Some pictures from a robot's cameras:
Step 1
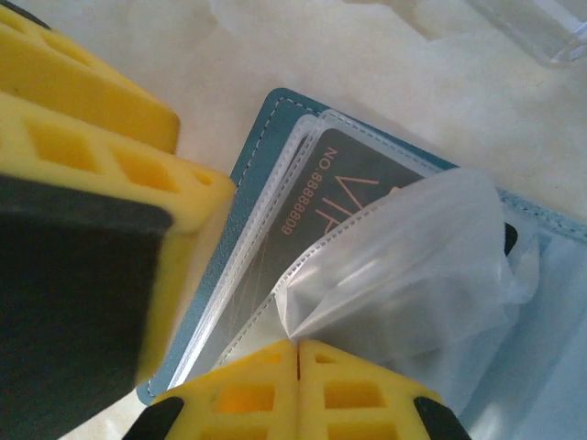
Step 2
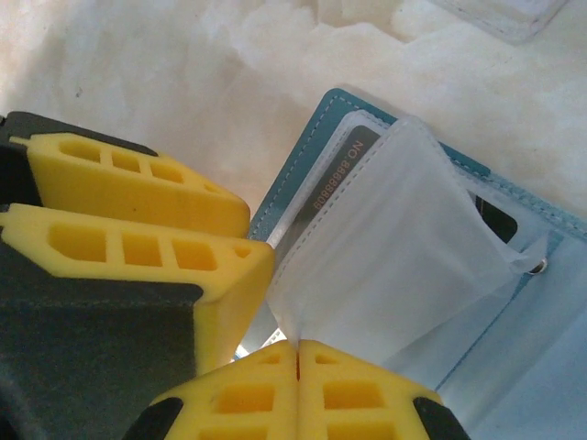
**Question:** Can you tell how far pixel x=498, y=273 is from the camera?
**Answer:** Around 0.102 m.

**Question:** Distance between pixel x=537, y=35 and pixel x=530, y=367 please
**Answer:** ~0.094 m

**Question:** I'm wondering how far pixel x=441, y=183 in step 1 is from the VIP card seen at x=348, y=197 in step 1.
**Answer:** It's about 0.023 m.

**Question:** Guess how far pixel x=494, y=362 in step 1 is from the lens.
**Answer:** It's 0.090 m away.

